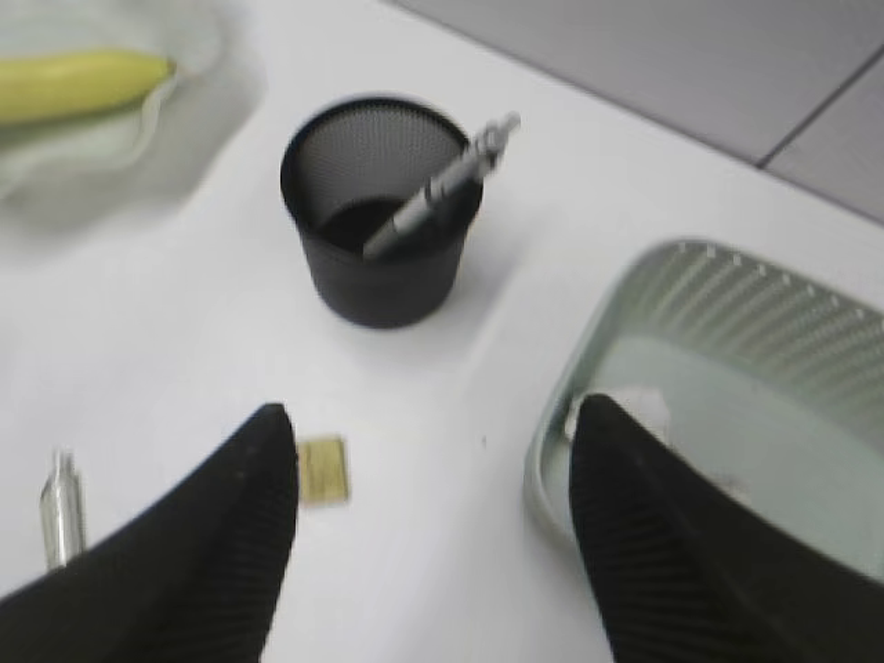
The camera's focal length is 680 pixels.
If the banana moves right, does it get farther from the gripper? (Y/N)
N.

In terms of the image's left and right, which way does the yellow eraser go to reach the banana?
Left.

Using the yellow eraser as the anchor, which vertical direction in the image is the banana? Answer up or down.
Up.

